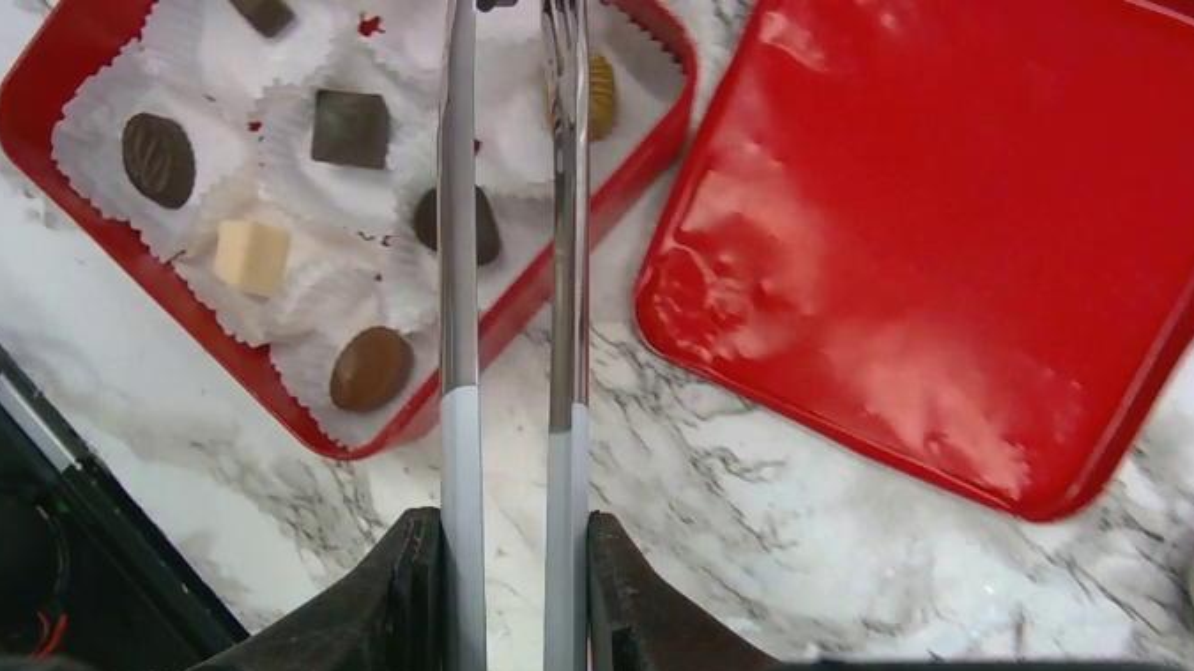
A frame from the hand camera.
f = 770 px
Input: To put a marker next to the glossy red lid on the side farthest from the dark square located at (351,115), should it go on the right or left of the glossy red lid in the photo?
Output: right
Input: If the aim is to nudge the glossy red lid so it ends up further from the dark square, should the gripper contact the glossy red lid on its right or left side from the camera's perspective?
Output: left
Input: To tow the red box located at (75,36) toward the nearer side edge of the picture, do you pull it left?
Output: yes
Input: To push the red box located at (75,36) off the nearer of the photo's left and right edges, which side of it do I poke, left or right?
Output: right
